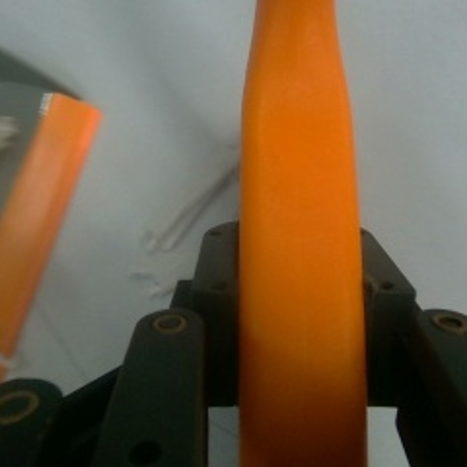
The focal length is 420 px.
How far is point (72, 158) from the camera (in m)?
0.147
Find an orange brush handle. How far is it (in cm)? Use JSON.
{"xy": [302, 394], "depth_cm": 7.1}
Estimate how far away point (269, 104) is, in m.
0.084
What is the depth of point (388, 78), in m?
0.162
